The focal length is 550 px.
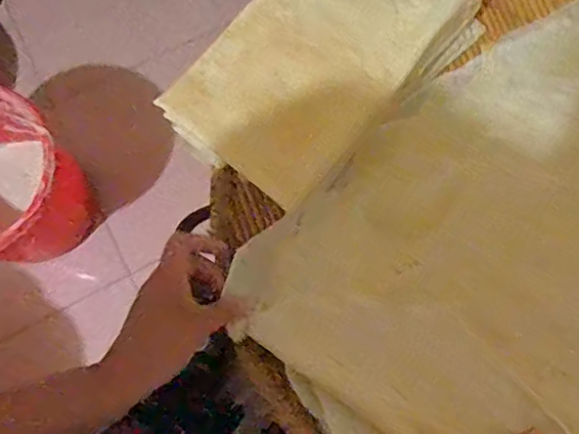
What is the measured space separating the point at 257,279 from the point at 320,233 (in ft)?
0.231

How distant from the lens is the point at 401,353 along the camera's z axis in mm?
500

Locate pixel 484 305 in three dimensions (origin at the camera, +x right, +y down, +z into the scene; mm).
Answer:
(181, 82, 493)

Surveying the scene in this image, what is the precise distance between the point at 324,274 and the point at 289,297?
0.038 m

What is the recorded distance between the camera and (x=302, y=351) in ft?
1.652

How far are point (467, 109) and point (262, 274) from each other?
9.77 inches

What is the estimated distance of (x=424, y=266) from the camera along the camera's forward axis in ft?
1.651

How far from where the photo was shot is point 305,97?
0.505 meters

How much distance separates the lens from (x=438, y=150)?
0.505 m

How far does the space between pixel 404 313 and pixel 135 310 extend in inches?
9.17

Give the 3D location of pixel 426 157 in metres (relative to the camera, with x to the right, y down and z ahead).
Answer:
(0.130, -0.056, 0.506)

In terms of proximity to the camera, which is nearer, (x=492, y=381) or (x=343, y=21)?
(x=492, y=381)

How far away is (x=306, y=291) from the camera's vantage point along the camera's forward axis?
0.509 metres

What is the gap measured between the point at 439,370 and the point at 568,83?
1.003ft

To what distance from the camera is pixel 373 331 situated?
19.86 inches

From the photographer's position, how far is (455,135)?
19.95 inches

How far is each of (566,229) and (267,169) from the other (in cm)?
28.4

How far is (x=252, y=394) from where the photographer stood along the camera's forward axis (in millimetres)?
499

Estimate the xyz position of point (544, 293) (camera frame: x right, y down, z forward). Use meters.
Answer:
(0.236, 0.071, 0.484)
